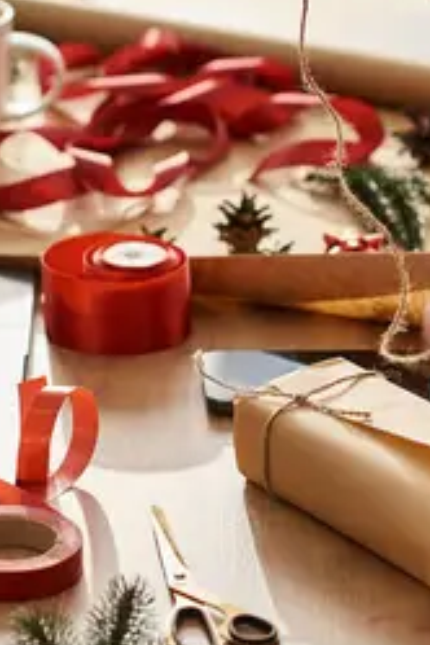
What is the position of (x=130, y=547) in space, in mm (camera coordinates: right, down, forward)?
(-41, 110, 1080)

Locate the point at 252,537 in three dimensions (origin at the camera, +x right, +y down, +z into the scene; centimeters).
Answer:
(2, 11, 109)

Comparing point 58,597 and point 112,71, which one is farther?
point 112,71

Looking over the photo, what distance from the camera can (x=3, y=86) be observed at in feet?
5.21

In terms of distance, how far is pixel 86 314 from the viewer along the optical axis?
50.5 inches

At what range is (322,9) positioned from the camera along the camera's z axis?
7.77 ft

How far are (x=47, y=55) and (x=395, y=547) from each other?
0.72 metres

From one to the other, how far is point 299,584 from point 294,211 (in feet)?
1.58

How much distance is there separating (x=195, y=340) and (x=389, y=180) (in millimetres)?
220

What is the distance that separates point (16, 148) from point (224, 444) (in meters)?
0.48

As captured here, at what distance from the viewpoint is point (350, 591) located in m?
1.04

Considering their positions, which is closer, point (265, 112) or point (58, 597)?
point (58, 597)

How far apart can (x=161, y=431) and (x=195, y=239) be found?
0.25m

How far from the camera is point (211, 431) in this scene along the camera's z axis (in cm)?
120

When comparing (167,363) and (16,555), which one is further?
(167,363)

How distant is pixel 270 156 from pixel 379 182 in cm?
11

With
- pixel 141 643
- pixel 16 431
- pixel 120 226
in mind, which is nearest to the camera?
pixel 141 643

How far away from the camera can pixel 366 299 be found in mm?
1315

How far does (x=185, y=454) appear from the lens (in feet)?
3.85

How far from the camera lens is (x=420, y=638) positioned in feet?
3.27

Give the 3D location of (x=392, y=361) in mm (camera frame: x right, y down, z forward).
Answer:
(99, 22, 1224)

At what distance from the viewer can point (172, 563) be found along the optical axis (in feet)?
3.44

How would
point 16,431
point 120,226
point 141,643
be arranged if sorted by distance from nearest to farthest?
point 141,643
point 16,431
point 120,226
